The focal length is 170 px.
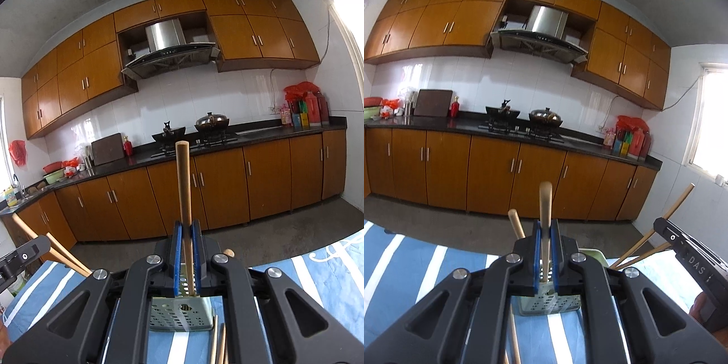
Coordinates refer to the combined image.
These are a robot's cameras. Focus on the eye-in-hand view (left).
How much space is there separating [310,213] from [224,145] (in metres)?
1.071

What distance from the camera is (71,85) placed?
1336mm

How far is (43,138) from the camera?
190.6cm

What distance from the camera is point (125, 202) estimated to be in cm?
145.6

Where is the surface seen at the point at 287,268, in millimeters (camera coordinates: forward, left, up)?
(306, -241, -201)

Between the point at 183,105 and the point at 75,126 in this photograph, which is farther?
the point at 75,126

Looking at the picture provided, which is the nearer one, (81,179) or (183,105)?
(81,179)

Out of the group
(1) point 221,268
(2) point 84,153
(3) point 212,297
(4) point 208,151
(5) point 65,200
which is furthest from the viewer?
(2) point 84,153

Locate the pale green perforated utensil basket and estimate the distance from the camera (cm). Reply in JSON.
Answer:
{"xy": [180, 315], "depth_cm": 20.6}

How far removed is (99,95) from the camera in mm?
1376

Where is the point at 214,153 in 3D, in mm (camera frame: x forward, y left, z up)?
(1267, -245, 213)

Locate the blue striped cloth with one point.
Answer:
(355,269)

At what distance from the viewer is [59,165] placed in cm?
183.3

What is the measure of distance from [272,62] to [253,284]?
1.905m

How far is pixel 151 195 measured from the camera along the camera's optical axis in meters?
1.413

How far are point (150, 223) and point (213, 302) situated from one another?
4.189 feet

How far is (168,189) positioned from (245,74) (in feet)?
4.778

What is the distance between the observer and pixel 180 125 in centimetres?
176.0

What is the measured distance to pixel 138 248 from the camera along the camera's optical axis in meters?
1.536
